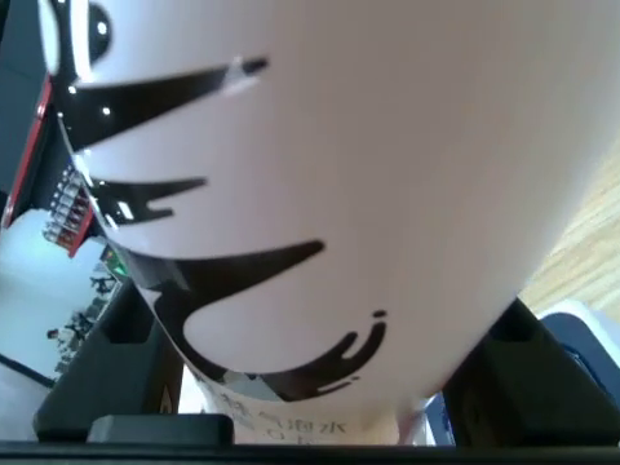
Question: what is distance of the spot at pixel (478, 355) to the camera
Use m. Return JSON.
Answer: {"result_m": 0.082}

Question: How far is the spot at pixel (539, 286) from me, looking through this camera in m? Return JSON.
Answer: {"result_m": 0.292}

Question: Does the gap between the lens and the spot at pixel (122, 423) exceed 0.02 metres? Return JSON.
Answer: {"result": true}

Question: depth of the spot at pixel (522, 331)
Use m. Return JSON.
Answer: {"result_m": 0.087}

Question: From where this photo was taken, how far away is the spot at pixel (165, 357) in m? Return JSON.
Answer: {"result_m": 0.080}

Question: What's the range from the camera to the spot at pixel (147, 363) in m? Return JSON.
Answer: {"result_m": 0.074}

